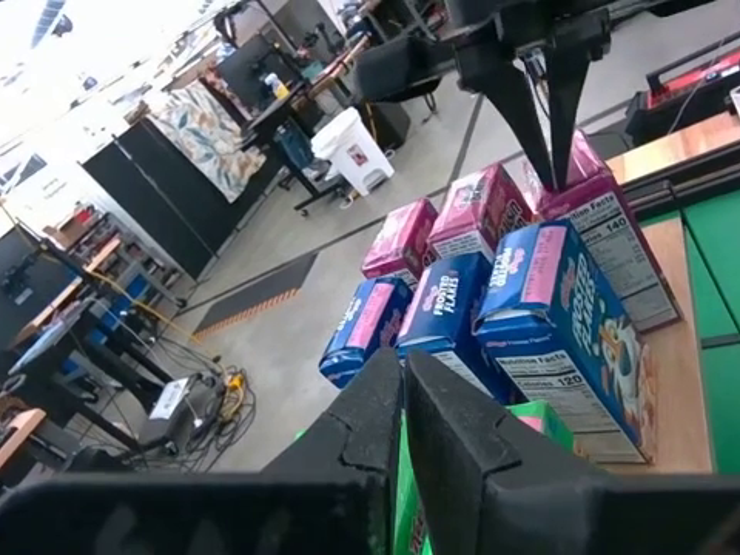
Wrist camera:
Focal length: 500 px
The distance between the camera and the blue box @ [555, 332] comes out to 22.0 cm.
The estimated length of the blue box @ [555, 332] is 13.5 cm.
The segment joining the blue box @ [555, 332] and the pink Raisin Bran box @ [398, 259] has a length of 15.3 cm.
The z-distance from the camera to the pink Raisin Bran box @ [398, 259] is 35.7 cm.
